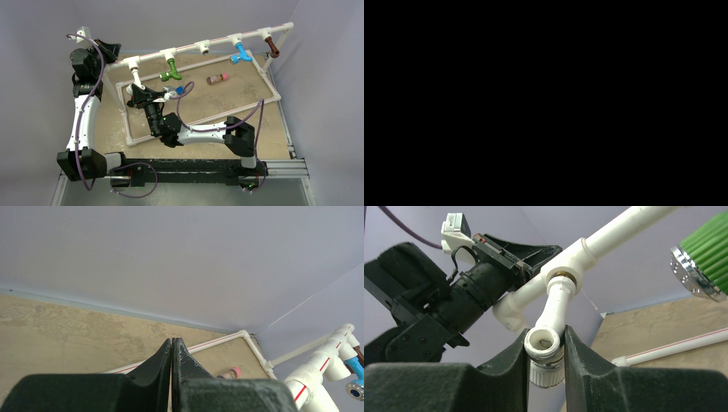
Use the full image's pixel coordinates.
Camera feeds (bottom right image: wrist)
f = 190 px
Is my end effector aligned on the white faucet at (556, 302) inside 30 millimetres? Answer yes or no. yes
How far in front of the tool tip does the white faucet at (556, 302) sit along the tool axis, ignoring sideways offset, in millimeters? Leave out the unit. 21
